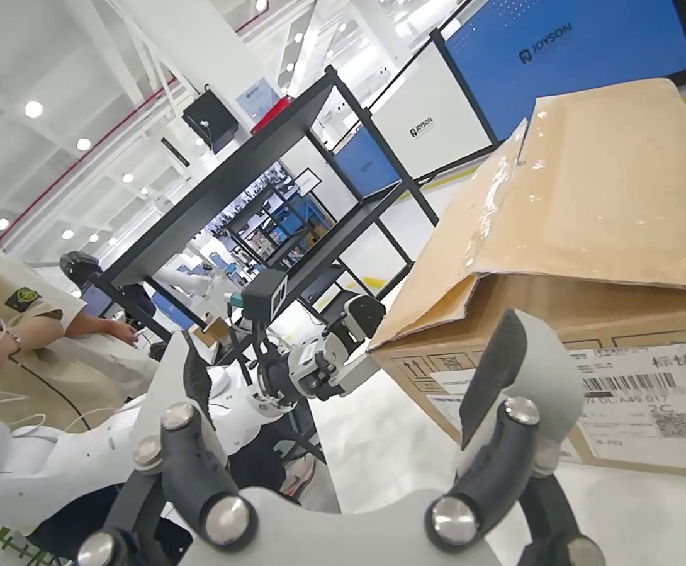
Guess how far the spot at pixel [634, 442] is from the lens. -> about 18.7 centimeters
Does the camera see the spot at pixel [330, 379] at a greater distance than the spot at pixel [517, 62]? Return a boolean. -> false
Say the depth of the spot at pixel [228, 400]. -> about 35.4 centimeters
